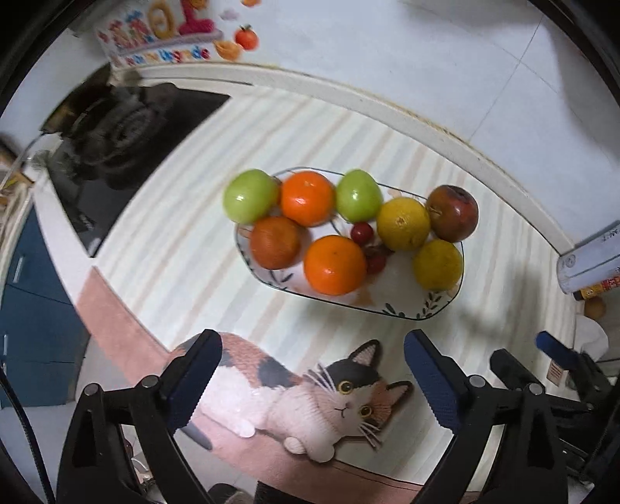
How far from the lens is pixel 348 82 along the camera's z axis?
0.32 meters

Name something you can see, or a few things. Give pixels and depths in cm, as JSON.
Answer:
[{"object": "striped mat", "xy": [174, 217], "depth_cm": 29.9}, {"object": "plate", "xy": [398, 306], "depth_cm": 25.0}]

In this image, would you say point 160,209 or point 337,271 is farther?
point 160,209

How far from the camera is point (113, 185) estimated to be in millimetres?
316

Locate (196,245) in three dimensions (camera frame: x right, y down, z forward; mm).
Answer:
(-151, -24, 287)

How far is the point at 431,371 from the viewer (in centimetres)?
8.4

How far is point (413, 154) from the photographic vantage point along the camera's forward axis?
1.111 ft

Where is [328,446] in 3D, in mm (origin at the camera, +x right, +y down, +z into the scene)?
(20, 212, 217)

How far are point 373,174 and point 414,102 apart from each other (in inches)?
6.02

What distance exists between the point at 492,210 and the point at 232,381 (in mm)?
466

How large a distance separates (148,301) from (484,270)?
47.5 cm

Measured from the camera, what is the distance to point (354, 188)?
0.25 m

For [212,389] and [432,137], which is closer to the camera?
[212,389]

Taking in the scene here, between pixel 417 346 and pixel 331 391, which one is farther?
pixel 331 391

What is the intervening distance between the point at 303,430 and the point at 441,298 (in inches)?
8.71

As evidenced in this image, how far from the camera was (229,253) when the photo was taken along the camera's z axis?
0.931 feet

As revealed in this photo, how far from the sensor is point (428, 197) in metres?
0.24

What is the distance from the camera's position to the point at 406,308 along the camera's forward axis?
0.25 meters
